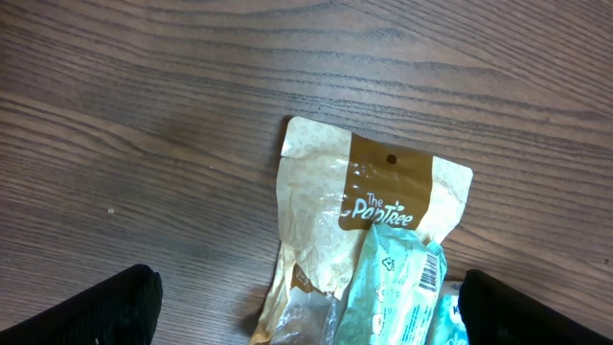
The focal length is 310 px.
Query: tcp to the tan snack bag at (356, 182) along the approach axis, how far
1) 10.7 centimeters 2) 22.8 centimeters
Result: 1
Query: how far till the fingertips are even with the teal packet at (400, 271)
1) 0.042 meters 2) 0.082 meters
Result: 2
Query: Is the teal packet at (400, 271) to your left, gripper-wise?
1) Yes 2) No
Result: 2
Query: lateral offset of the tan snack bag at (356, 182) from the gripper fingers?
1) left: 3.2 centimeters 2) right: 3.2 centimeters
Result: 2
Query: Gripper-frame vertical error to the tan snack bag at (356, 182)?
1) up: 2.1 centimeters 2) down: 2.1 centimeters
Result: 2
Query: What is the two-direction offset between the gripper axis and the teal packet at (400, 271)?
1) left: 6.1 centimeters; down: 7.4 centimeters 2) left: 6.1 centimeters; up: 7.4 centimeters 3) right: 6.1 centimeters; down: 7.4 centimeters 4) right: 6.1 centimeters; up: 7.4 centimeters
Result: 3
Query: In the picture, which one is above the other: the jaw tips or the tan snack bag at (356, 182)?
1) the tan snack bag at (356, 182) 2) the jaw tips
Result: 1
